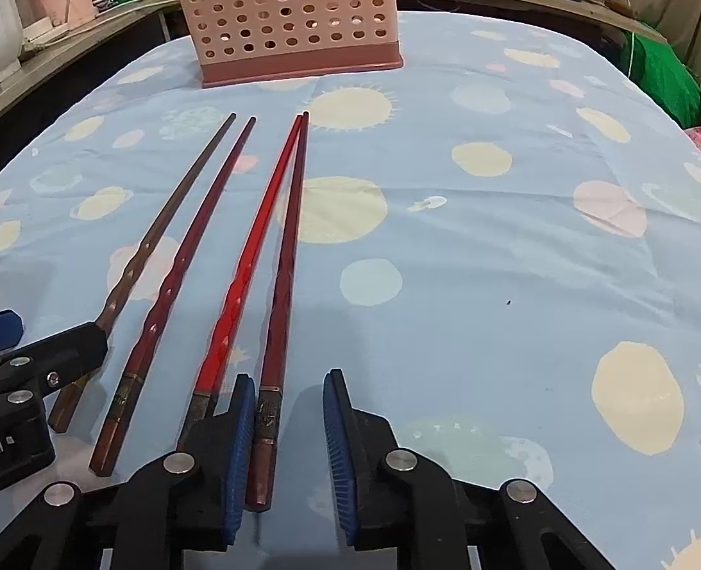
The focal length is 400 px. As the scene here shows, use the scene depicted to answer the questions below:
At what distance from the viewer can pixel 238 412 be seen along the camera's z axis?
0.095 metres

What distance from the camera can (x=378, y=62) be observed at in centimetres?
30.6

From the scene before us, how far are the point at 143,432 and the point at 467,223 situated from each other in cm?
15.9

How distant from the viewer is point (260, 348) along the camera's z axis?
0.458ft

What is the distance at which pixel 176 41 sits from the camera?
1.621 feet

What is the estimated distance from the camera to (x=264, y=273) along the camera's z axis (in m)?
0.163

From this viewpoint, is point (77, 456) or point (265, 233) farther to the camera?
point (265, 233)

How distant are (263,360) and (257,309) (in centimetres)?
2.4

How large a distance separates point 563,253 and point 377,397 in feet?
0.351

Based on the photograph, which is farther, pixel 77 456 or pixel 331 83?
pixel 331 83

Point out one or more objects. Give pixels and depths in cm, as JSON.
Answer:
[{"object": "dark red-brown chopstick", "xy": [282, 294], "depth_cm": 15.3}]

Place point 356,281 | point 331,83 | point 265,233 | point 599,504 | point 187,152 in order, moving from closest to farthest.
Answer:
point 599,504 < point 356,281 < point 265,233 < point 187,152 < point 331,83

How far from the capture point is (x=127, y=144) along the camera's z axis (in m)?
0.258

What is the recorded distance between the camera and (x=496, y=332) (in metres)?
0.139

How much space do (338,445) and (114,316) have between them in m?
0.119

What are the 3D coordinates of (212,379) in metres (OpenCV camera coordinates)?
(-0.047, 0.033, 0.129)

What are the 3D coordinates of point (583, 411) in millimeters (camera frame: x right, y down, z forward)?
(83, 42, 116)

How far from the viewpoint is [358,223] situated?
0.590 feet
